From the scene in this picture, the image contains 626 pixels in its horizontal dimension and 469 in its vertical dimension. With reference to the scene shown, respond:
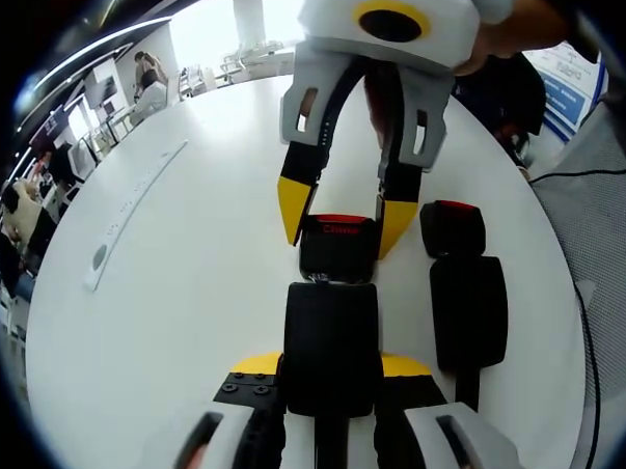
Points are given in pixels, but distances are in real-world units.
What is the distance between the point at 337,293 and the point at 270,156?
0.644 ft

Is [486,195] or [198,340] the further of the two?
[486,195]

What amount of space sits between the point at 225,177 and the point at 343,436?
0.257m

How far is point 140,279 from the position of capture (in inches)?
6.48

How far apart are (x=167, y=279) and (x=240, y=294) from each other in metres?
0.078

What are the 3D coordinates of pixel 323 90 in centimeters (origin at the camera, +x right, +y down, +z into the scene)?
(0.4, -7.9, 10.2)

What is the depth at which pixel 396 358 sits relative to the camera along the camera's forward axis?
8.7cm

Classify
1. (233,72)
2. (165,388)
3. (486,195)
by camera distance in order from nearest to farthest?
(165,388) → (486,195) → (233,72)

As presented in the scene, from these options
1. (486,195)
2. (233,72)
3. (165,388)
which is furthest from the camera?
(233,72)

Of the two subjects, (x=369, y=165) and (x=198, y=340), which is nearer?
(x=198, y=340)

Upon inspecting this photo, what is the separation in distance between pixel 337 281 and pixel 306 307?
3.4 cm

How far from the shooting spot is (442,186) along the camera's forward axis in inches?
7.84

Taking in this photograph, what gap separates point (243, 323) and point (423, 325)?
0.122m

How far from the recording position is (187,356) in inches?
4.81

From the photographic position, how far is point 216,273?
16.1 centimetres

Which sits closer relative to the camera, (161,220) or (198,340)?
(198,340)

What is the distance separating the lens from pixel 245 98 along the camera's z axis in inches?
17.02

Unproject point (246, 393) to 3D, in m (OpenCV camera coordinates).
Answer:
(-0.026, 0.058, 0.063)

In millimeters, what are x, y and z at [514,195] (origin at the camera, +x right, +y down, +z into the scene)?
(252, -56, 188)

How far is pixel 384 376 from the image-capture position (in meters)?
0.074

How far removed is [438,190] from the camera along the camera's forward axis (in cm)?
19.6

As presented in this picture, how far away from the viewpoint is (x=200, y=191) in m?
0.226

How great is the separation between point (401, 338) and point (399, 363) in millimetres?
42
